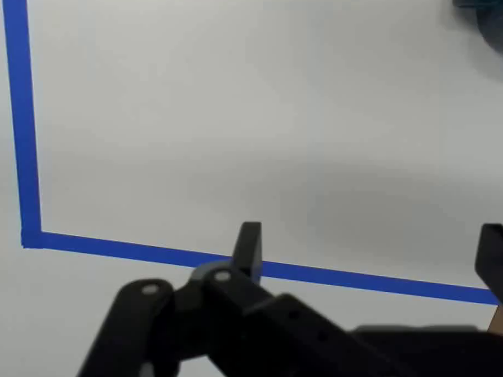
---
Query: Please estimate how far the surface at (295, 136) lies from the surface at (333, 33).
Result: 117 millimeters.
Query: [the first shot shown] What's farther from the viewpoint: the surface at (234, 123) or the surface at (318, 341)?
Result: The surface at (234, 123).
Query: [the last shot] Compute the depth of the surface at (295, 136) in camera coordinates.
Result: 459 millimeters.
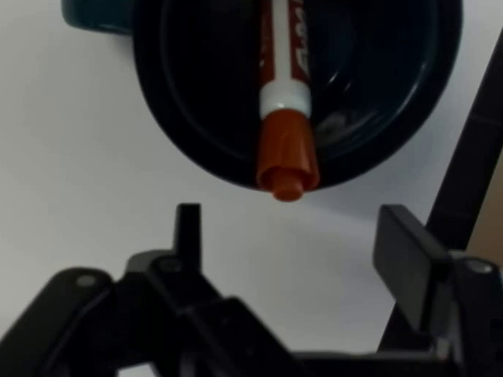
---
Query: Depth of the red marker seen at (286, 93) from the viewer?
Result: 175 millimeters.
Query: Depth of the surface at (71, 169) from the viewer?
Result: 262 millimeters.
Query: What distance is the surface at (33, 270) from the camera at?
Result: 276 millimeters.
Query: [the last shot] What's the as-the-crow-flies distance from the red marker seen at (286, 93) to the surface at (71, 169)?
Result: 136 millimeters.
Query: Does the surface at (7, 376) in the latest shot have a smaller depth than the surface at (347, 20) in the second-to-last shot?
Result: Yes.
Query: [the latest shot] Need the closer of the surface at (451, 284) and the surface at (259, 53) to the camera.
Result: The surface at (451, 284).
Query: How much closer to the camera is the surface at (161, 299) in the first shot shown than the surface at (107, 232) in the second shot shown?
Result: 168 millimeters.
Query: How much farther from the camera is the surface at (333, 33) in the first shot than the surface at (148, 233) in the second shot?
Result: 138 millimeters.
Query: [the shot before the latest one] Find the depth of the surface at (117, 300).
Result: 108 millimeters.
